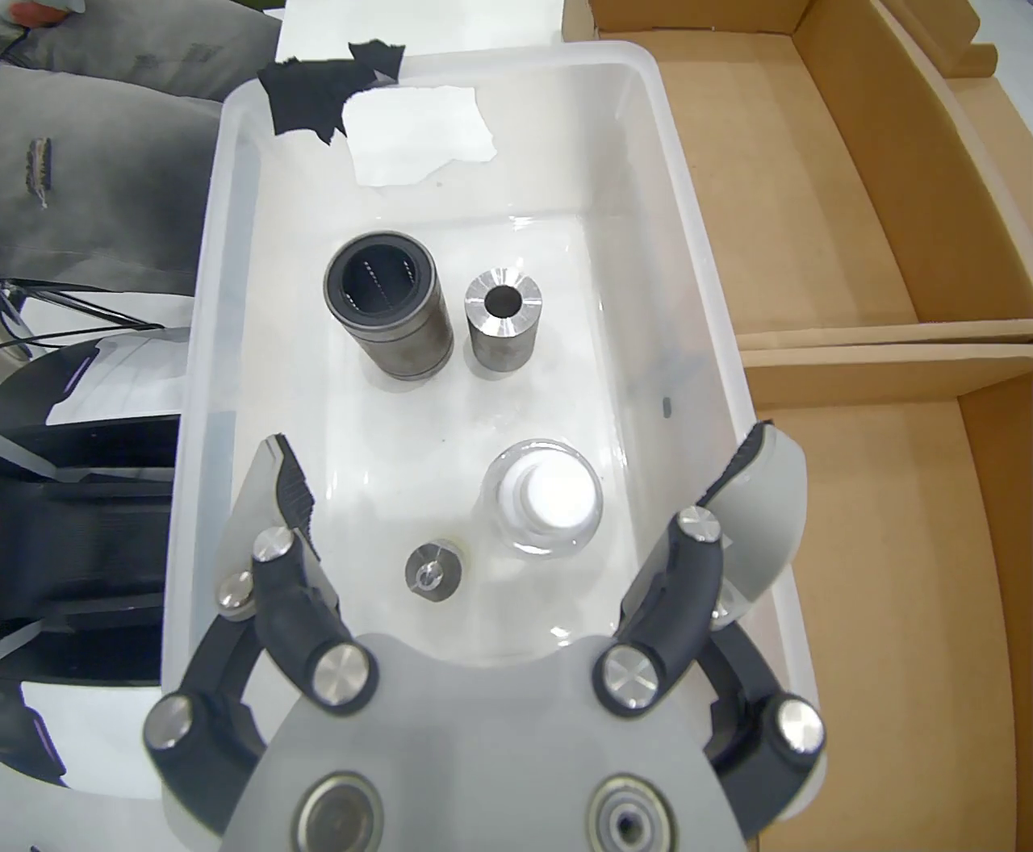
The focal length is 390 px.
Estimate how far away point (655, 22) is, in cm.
29.0
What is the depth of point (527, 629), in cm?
20.2
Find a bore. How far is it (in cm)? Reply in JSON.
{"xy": [502, 310], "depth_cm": 19.9}
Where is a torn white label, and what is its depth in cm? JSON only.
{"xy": [416, 133], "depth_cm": 19.6}
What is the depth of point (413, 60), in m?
0.165
